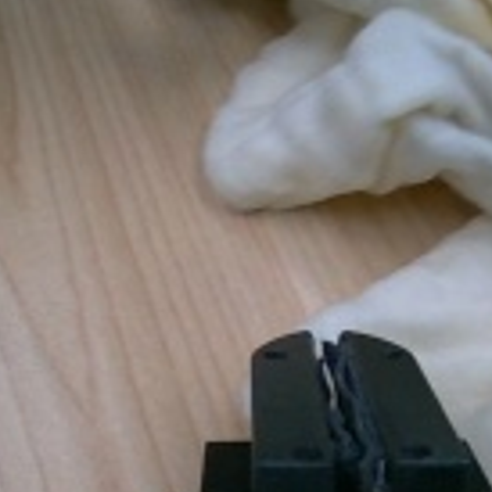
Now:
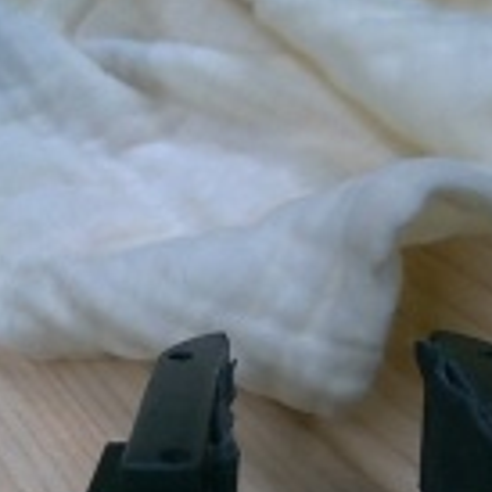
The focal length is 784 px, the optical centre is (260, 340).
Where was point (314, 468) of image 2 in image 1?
out of view
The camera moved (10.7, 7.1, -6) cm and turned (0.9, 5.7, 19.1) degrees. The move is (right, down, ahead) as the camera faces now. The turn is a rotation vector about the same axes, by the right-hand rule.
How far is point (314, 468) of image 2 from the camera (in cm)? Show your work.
Same point in image 1: out of view, so can't triangulate
Depth by eye ≈ 12.7 cm
